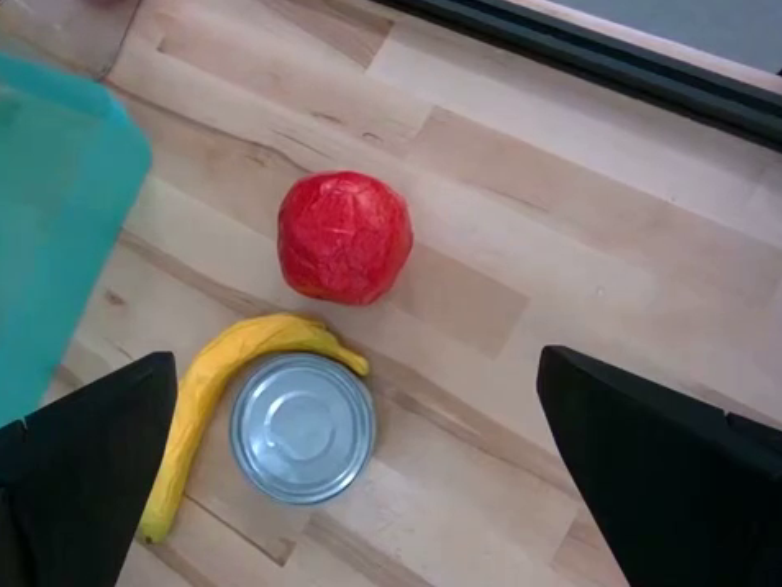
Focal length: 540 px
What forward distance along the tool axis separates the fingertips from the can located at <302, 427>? The can located at <302, 427> is 16.8 cm ahead.
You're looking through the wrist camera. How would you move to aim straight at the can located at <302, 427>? Correction is 2.0 cm to the left and 12.7 cm down.
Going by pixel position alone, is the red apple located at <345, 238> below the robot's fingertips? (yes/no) No.
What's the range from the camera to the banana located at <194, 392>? Approximately 32.3 cm.
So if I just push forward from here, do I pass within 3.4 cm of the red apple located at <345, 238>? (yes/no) yes
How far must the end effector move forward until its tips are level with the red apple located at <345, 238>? 17.3 cm along the approach axis.
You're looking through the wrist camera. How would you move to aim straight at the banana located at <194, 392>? 8.6 cm to the left and 11.5 cm down should do it.
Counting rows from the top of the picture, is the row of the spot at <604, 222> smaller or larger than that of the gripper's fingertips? The row number is smaller for the spot at <604, 222>.
